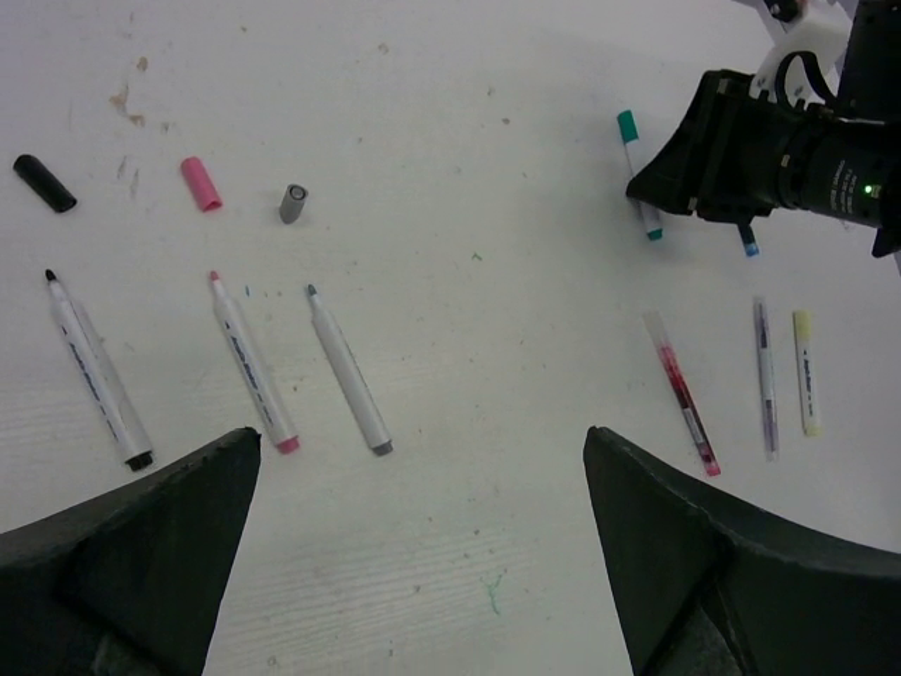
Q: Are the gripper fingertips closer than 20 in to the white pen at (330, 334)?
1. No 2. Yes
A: 2
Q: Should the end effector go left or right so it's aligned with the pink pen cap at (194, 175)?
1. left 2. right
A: 1
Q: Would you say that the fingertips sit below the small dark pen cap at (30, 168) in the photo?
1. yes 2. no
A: 1
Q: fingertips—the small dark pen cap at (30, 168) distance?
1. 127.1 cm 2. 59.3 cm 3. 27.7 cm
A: 3
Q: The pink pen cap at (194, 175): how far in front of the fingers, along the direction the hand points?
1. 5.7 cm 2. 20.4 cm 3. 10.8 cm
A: 2
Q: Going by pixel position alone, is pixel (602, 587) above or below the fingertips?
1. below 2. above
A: 1
